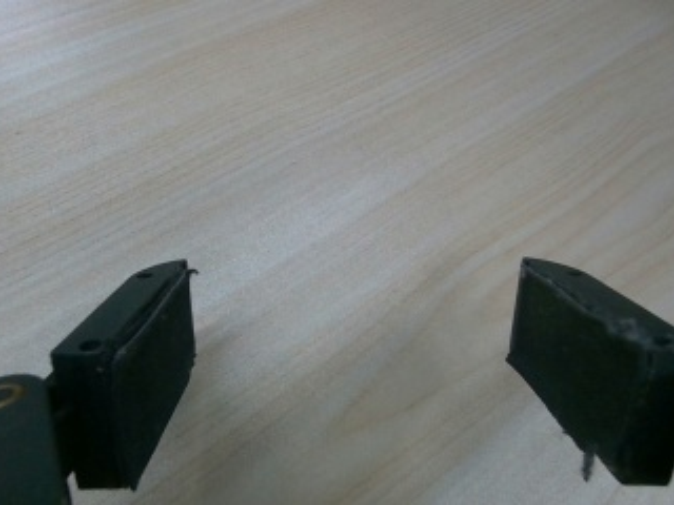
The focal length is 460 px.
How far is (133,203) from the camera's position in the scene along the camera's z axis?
0.131 meters

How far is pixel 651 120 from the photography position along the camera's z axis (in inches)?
7.32

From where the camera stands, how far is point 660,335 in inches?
2.52

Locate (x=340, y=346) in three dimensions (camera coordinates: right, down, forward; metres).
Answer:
(0.001, 0.025, 0.125)

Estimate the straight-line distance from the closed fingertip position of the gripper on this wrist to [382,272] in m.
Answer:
0.024

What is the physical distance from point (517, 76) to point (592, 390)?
0.483ft

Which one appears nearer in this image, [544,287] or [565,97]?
[544,287]

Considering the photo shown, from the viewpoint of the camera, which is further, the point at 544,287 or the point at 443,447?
the point at 443,447

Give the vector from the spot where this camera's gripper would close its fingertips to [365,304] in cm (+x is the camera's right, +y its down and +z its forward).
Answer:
(0.3, 0.7, 1.7)

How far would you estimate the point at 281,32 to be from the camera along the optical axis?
6.59 inches

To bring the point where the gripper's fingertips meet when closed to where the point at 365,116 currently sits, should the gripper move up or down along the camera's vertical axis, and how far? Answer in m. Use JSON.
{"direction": "up", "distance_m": 0.055}

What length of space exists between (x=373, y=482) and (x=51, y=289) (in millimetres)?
96

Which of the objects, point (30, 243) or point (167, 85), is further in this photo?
point (167, 85)

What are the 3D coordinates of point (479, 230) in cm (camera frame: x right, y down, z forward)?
(4.6, -0.7, 14.9)

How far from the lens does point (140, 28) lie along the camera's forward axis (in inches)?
6.15

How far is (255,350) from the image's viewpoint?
12.0 cm

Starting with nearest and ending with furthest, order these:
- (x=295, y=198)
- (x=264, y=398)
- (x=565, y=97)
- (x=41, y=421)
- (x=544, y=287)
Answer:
1. (x=41, y=421)
2. (x=544, y=287)
3. (x=264, y=398)
4. (x=295, y=198)
5. (x=565, y=97)

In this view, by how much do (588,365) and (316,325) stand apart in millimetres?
70

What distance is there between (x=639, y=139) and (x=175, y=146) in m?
0.172

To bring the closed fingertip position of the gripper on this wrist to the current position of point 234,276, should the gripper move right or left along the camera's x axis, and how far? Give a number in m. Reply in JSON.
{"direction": "left", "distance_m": 0.034}

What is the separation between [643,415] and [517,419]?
0.065 meters

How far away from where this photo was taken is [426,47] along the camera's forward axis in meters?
0.181

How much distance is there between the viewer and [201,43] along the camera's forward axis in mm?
158

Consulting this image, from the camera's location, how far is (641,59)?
20.2cm

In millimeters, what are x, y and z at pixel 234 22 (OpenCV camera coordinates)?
(-37, -84, 165)

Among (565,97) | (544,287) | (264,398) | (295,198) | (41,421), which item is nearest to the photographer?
(41,421)

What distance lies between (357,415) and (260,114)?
0.326 feet
